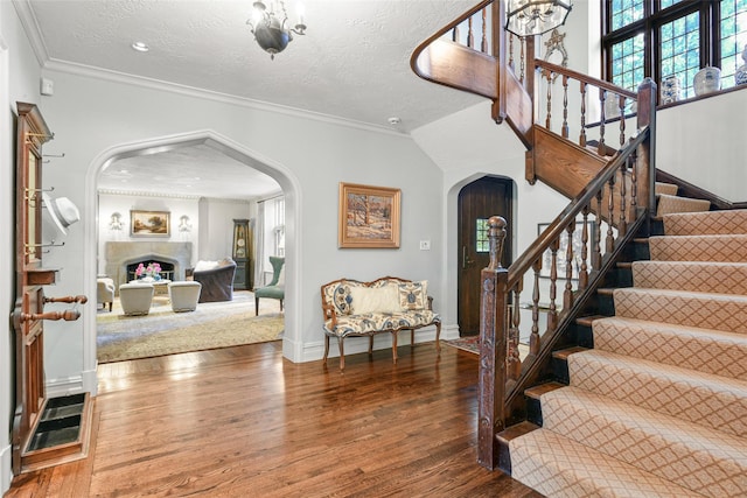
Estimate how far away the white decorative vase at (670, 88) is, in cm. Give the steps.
Edges: (670, 75), (670, 103)
Physical size ≈ 29.5 cm
Size in pixels = 103 − 75 = 28 px
Focal length ≈ 400 px
Depth = focal length × physical size / size in pixels = 400 × 29.5 / 28 = 421.4 cm
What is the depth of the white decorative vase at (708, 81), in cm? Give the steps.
Edges: (706, 66), (706, 94)
Physical size ≈ 25.7 cm
Size in pixels = 94 − 66 = 28 px
Depth = focal length × physical size / size in pixels = 400 × 25.7 / 28 = 367.1 cm
